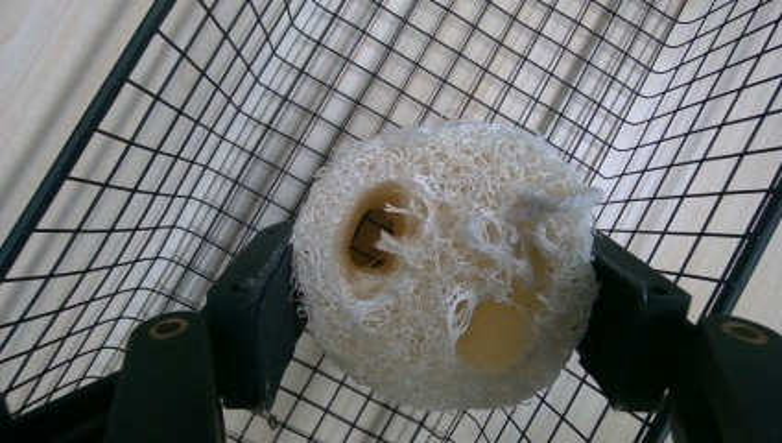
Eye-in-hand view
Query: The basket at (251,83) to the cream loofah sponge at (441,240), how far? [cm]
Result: Just about 11.9 centimetres.
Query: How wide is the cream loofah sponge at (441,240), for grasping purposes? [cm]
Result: It's about 6.0 centimetres across.
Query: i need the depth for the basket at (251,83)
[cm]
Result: That's 15.8 centimetres.
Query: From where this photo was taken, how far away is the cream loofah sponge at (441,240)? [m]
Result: I'd say 0.077 metres.
